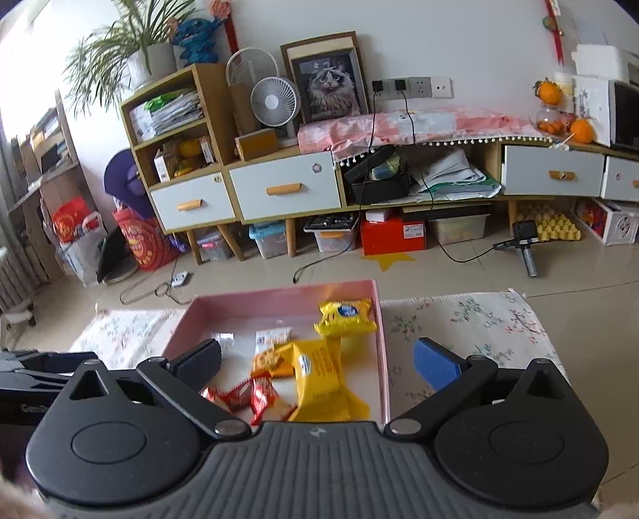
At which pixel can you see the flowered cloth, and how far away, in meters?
(459,319), 0.328 meters

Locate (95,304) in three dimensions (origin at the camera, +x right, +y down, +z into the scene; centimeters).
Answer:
(-113.9, 16.9, 121.2)

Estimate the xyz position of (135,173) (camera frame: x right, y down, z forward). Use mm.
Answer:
(-781, -421, 1060)

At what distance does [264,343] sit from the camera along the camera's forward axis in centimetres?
33.8

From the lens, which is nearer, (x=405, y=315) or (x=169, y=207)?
(x=405, y=315)

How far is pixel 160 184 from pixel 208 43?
1.993ft

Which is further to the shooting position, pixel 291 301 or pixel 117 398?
pixel 291 301

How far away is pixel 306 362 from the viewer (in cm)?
26.4

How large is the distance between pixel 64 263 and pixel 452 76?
2335mm

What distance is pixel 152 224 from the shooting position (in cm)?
124.7

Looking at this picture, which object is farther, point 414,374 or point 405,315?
point 405,315

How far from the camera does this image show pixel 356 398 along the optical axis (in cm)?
23.9

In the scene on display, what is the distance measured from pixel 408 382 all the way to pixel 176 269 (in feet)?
4.102

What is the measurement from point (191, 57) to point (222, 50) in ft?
0.450

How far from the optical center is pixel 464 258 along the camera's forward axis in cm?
92.7

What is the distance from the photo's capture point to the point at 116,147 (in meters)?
1.214

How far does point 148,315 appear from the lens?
46.4 centimetres

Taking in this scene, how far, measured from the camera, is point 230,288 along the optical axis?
107.3 cm
